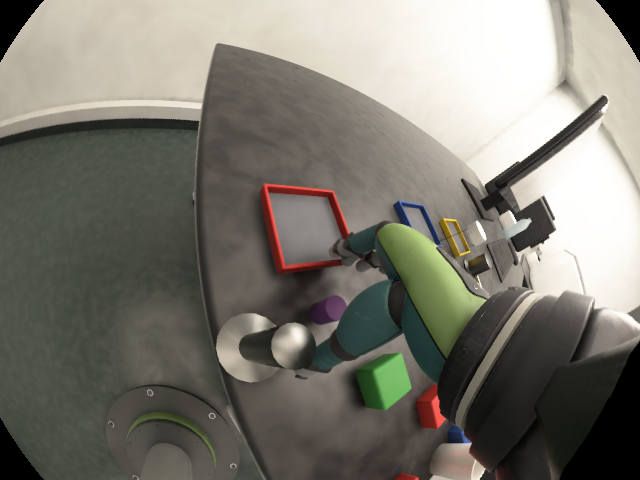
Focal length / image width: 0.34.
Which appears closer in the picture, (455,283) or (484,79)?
(455,283)

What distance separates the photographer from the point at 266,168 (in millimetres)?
265

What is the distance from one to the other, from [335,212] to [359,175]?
134 millimetres

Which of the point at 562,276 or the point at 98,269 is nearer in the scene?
the point at 98,269

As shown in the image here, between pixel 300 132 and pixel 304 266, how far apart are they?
248mm

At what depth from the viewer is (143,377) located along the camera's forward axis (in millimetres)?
522

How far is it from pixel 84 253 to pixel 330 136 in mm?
1072

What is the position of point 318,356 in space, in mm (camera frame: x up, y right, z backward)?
(-74, -1, -127)

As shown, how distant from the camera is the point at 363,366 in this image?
0.203m

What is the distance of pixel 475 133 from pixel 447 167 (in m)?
2.111

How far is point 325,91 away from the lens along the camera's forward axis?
508 mm

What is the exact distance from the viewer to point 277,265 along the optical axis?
204 mm

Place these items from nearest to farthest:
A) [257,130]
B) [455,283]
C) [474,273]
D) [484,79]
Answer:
[455,283], [257,130], [474,273], [484,79]

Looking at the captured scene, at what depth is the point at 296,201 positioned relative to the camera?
10.14 inches

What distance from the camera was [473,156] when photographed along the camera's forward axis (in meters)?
2.553

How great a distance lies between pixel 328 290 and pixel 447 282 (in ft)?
0.544

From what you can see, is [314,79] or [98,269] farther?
[98,269]

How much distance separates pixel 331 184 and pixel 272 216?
0.443 feet

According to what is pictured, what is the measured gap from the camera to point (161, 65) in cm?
71.2

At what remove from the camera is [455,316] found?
64 mm

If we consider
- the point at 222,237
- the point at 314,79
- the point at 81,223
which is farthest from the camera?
the point at 81,223

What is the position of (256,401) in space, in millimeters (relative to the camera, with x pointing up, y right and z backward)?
(-133, -52, -143)

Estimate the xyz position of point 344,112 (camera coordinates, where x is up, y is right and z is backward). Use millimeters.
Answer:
(322, 62, -492)
